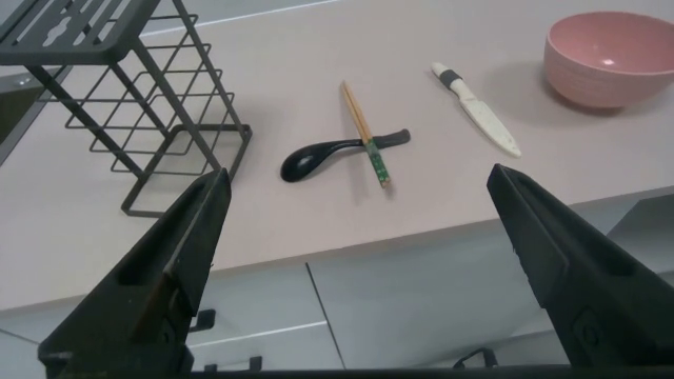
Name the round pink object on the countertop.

A bowl

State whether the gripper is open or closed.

Open

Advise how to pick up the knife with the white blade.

Grip it by the handle

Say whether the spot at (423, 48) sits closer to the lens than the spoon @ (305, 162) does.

Nope.

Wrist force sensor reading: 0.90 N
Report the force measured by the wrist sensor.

The wrist sensor measures a force of 0.90 N.

